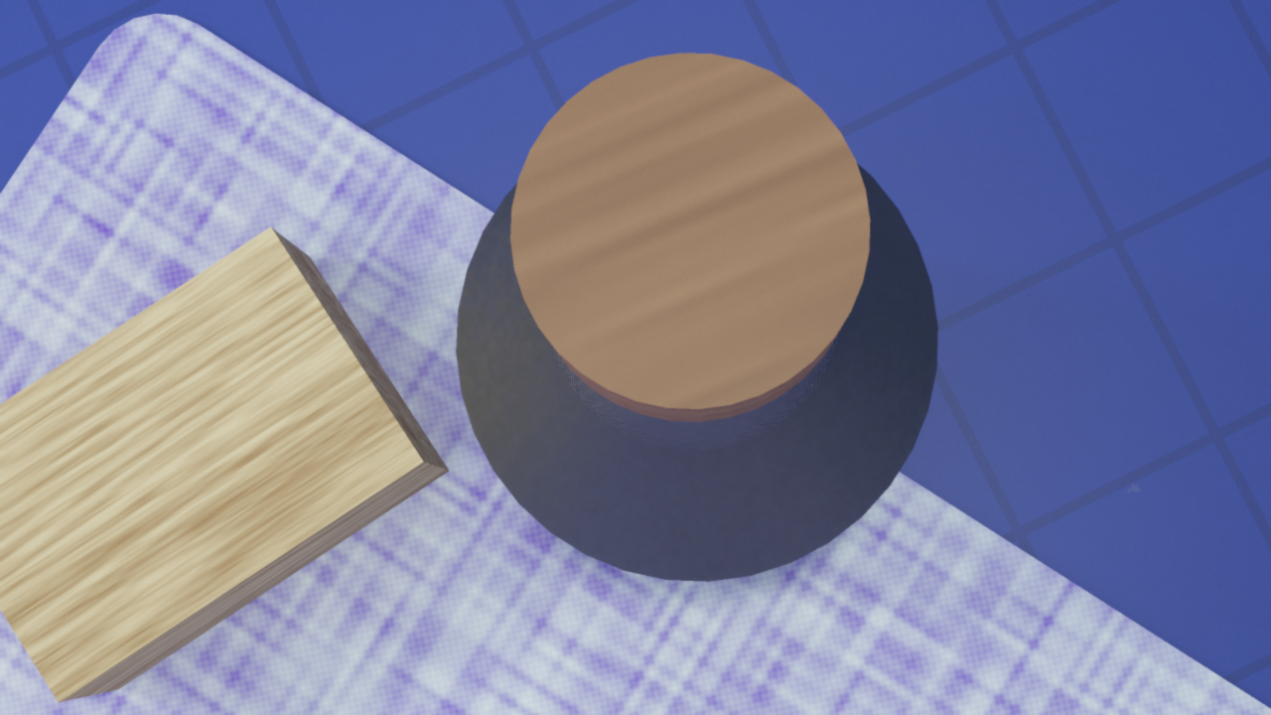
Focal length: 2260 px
From where this photo was taken, how far away is the block at [194, 466], in inches? A rough figure will do.
15
How far is it from the block at [194, 466] over to the bottle at [696, 323], in inches? A rough figure will do.
8
The spot at pixel [559, 460] farther than the bottle at [696, 323] by, in inches? A rough figure will do.
3
How far is it from the spot at pixel [1232, 329] over to the spot at pixel [559, 460], in inches? A rough figure will do.
8
What's the range from the camera to the spot at pixel [623, 576], in inches? A rough figure will do.
16
Compute the depth of the spot at pixel [511, 70] in camera coordinates. I need it in inches. A rough figure will do.
17
Depth of the spot at pixel [115, 203] from the viewer, in inches? A rough figure will do.
17
How far is the spot at pixel [1, 537] from where the picture was taken, in inches? A rough figure will do.
15
